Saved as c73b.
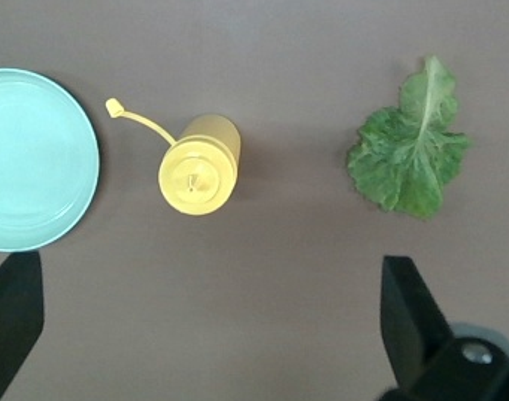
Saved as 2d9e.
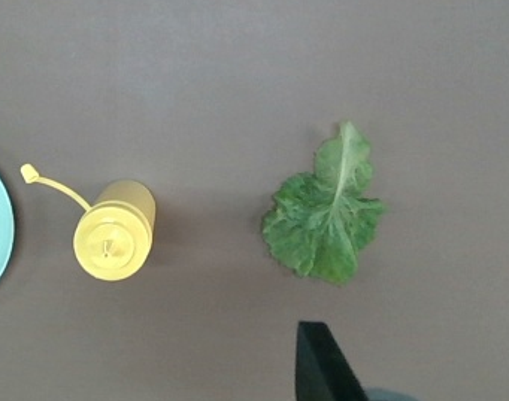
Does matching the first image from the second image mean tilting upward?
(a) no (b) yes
(a)
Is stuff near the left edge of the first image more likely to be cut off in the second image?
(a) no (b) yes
(b)
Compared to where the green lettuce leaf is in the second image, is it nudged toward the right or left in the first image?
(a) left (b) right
(b)
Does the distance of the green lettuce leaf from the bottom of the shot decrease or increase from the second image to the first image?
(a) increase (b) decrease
(a)
